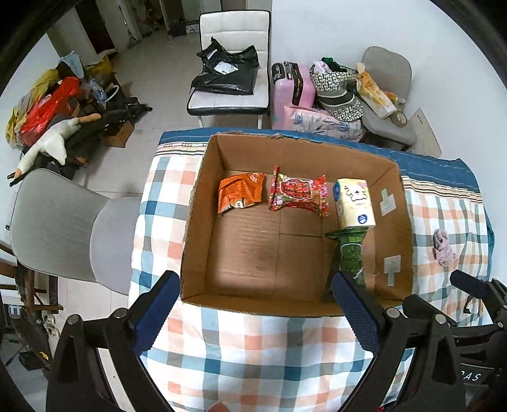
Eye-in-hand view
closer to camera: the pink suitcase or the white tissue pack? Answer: white tissue pack
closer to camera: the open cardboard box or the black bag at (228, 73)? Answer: open cardboard box
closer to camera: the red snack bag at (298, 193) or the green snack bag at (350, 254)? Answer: green snack bag
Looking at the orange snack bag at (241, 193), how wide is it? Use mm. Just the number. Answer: 57
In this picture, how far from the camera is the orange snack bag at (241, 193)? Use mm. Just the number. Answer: 323
